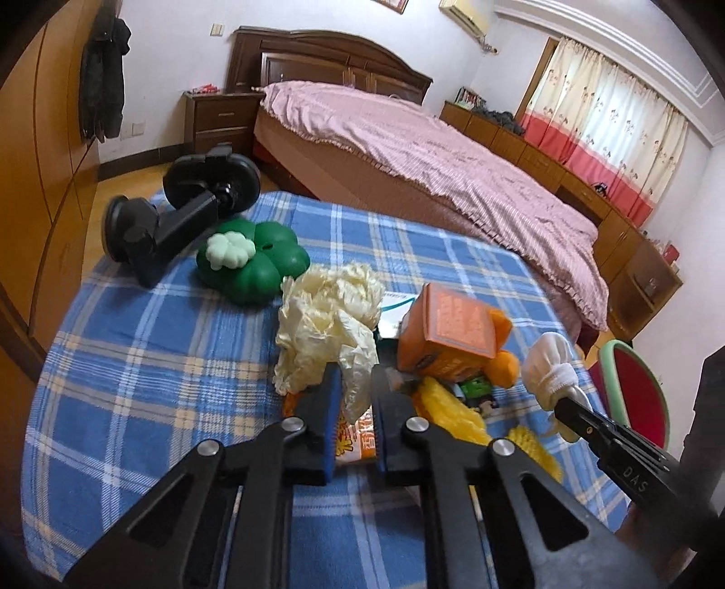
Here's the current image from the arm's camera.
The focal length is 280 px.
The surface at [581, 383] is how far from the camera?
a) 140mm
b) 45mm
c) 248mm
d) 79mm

c

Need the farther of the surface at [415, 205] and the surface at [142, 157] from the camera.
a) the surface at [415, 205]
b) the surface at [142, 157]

b

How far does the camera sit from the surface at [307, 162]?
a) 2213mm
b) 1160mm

b

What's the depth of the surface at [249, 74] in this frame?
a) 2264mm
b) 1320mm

b

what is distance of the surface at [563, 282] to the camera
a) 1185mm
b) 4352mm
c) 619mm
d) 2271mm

c

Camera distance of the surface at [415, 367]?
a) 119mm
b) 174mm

b

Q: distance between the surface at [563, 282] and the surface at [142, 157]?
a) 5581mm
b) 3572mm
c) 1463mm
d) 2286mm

d

